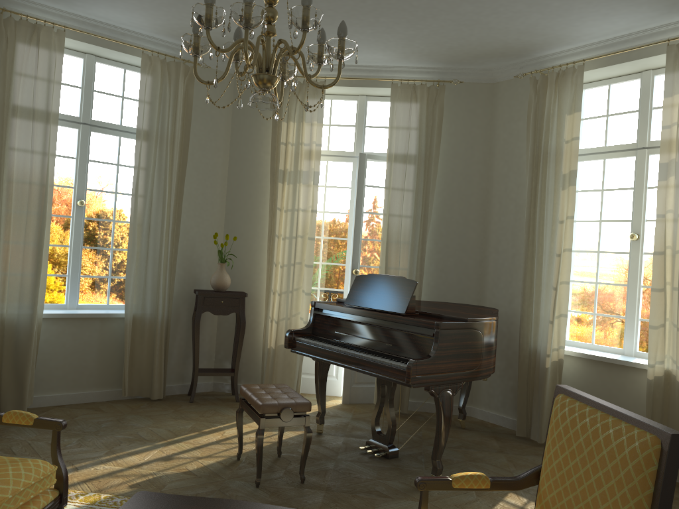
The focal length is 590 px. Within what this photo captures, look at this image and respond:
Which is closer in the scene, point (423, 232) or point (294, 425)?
point (294, 425)

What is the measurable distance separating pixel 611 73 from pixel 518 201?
1.41m

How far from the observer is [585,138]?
566 cm

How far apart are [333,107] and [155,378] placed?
349cm

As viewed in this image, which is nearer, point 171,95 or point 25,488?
point 25,488

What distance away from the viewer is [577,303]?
5.62 metres

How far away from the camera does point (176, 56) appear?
19.8 ft

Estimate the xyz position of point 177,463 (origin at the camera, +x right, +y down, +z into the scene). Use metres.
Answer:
(-1.16, 1.49, 4.20)

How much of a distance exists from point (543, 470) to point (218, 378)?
470 centimetres

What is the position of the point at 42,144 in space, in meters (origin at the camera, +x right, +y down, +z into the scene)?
(-2.60, -0.96, 5.14)

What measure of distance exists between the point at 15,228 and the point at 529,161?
4.65 m

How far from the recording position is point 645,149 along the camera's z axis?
5178 millimetres

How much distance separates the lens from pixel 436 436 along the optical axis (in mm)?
4062

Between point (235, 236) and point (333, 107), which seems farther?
point (333, 107)

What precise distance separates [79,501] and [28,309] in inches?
86.9

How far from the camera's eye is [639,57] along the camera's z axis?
196 inches

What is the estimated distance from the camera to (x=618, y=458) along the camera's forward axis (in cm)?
187

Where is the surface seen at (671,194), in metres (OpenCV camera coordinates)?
(2.60, -0.47, 4.61)

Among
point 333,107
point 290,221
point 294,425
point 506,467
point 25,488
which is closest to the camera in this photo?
point 25,488

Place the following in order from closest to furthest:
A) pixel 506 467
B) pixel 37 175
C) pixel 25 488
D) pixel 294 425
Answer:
pixel 25 488 → pixel 294 425 → pixel 506 467 → pixel 37 175

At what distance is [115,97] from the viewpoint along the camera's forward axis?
6.02 meters

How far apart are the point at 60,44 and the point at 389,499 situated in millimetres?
4670

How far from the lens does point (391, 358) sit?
4.22 meters
